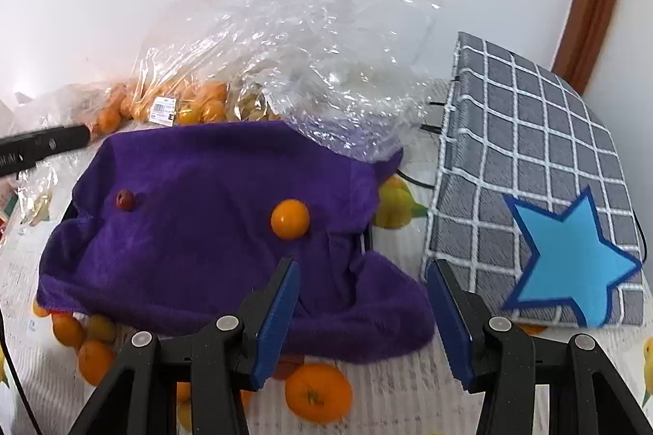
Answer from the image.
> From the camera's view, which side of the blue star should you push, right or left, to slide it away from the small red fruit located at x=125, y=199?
left
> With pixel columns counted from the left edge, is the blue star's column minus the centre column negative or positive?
positive
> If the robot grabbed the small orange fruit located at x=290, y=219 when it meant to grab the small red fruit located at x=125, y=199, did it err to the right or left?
right
